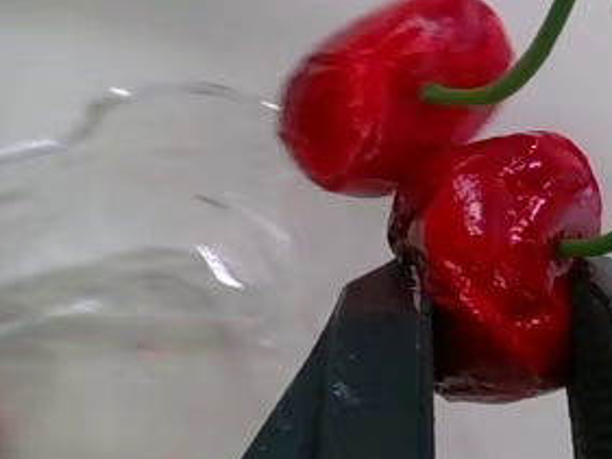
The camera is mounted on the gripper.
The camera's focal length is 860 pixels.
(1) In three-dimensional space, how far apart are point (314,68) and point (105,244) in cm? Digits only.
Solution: 17.7
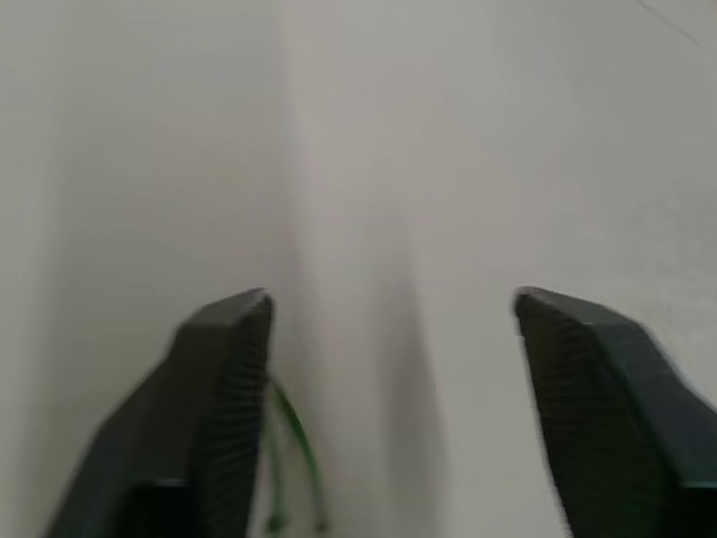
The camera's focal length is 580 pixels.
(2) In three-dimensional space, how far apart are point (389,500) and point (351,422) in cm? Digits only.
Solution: 1.9
